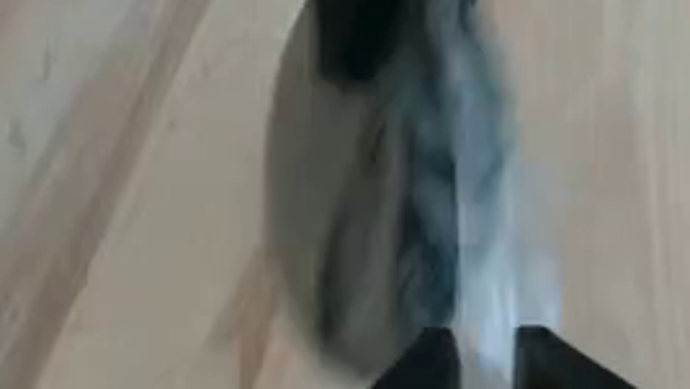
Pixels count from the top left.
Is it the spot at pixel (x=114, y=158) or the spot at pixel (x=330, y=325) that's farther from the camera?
spot at pixel (x=114, y=158)
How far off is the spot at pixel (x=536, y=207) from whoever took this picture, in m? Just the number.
0.267
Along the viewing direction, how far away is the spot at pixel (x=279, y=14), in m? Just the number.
0.272
